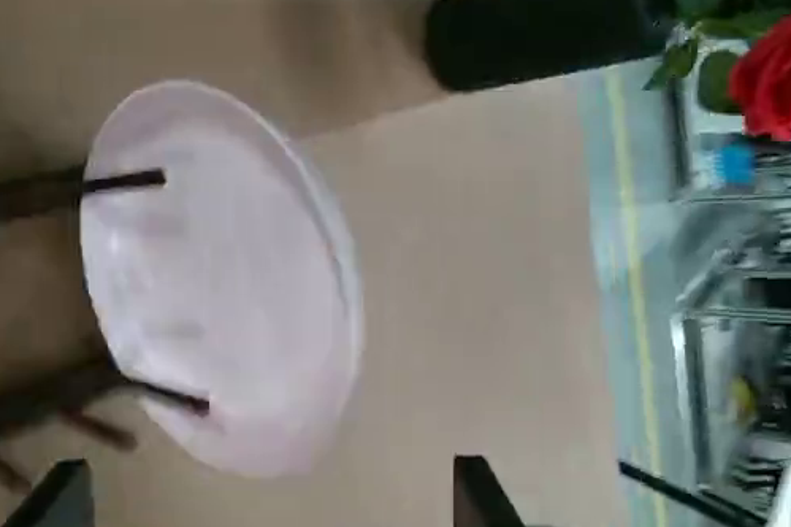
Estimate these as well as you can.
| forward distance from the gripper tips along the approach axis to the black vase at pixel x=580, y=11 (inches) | 13 |
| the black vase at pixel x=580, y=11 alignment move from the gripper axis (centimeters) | 21 to the right, 20 up |
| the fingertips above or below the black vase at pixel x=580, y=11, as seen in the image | below |
